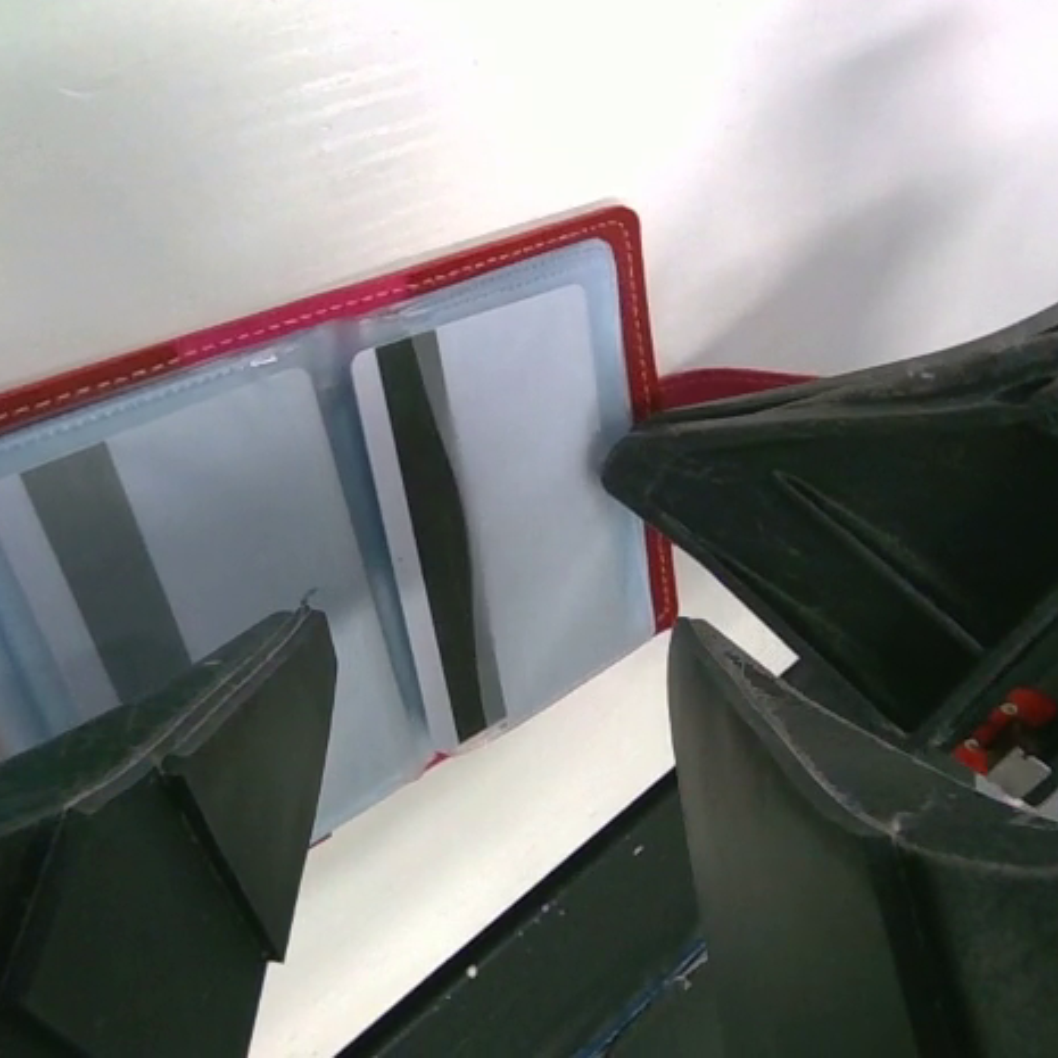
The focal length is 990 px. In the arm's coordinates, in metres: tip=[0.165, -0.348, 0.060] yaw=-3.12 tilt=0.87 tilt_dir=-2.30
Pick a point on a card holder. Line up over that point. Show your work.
Card holder: pixel (335, 456)
Going straight down, the gripper lands at: (357, 559)
Gap right in the image: about -0.004 m
Gap up in the image: about 0.020 m
Image right, in the arm's axes = (cos(yaw), sin(yaw)) = (cos(-3.12), sin(-3.12)) = (-1.000, -0.022)
Image up, in the arm's axes = (-sin(yaw), cos(yaw)) = (0.022, -1.000)
Move = gap right * image right + gap up * image up = -0.004 * (-1.000, -0.022) + 0.020 * (0.022, -1.000) = (0.004, -0.020) m
Target = tip + move = (0.165, -0.348) + (0.004, -0.020) = (0.169, -0.368) m
Distance to move = sqrt(0.004^2 + (-0.020)^2) = 0.02040 m
Already lined up (within 0.02 m)? 0.02040 >= 0.02, so no
